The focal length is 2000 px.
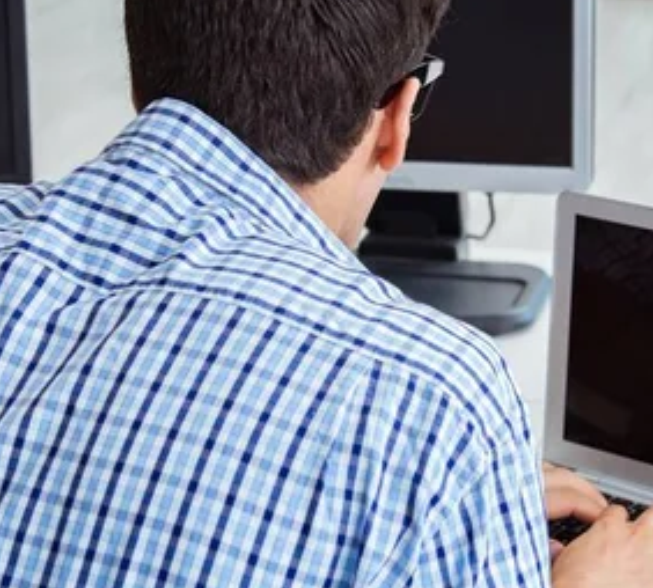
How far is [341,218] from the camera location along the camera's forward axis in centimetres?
123

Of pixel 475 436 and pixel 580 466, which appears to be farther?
pixel 580 466

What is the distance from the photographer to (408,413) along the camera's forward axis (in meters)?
0.98

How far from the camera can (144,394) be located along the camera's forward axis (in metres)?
1.00

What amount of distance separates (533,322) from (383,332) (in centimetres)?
115

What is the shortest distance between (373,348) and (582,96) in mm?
1127

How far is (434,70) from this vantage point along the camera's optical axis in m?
1.31

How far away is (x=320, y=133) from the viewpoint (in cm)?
117

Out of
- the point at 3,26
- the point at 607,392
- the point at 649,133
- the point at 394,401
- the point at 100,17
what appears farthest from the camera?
the point at 100,17

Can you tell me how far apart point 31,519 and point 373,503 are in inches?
6.8

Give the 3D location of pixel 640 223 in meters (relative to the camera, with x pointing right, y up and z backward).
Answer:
(0.26, 0.06, -1.66)

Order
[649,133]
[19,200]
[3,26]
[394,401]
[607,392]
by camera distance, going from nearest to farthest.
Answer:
1. [394,401]
2. [19,200]
3. [607,392]
4. [3,26]
5. [649,133]

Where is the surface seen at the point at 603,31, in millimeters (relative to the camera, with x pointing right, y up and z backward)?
(914, 869, -6635)

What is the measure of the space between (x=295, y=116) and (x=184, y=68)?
0.23ft

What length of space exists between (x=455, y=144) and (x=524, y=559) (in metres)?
1.15

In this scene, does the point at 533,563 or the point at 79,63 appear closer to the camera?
the point at 533,563

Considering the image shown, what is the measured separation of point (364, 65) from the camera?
117cm

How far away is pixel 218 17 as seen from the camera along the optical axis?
1.14 m

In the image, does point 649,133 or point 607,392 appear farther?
point 649,133

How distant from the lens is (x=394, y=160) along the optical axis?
1.24m

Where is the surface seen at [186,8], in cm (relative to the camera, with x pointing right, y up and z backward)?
(-8, 16, -114)

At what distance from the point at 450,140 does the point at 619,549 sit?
2.57 ft

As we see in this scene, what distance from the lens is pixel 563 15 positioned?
2.07 m
